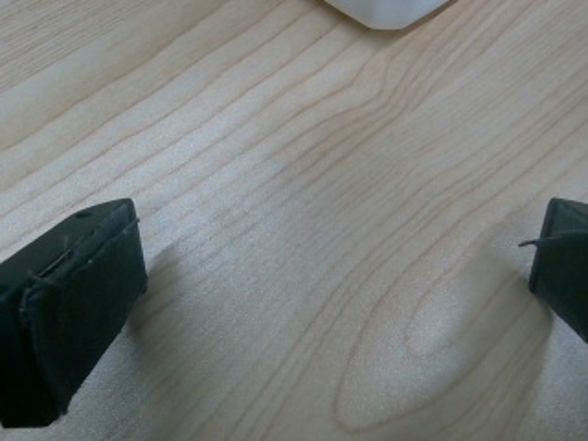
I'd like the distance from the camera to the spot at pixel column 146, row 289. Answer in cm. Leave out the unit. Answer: 9.8
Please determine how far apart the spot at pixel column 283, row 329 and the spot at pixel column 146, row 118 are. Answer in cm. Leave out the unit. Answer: 7.3
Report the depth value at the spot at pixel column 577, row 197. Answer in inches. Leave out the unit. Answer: 4.2
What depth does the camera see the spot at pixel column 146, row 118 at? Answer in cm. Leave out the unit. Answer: 11.8
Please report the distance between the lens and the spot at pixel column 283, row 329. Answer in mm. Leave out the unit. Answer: 95
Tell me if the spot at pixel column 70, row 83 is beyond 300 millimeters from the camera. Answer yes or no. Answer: No
